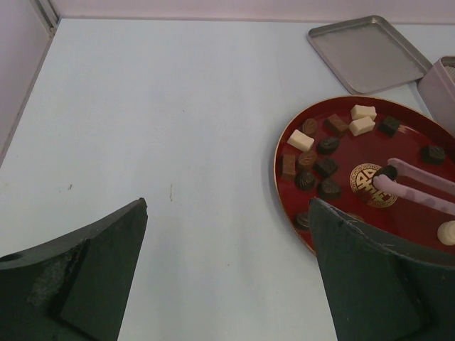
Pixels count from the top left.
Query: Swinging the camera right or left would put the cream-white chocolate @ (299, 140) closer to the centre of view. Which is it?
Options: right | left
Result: right
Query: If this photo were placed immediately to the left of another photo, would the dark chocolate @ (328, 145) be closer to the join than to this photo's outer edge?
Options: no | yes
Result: yes
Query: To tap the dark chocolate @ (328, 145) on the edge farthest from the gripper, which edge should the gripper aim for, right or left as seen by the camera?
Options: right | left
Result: right
